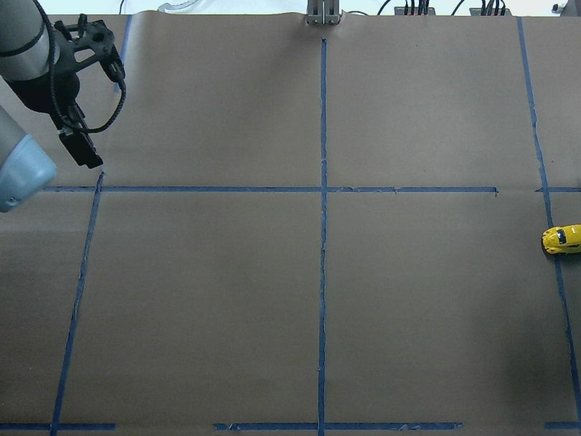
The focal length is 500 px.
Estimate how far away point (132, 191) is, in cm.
89.3
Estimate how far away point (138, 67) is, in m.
0.982
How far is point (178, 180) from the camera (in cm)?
90.2
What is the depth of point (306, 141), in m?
0.933
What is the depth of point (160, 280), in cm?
83.2
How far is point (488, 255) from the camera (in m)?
0.857
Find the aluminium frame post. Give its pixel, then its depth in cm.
(323, 8), 99.3 cm
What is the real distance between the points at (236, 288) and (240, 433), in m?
0.226
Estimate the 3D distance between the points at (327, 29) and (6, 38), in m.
0.637
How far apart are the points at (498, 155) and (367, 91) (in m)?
0.279
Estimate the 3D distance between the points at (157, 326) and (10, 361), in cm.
23.0
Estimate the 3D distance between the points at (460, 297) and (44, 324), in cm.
67.5
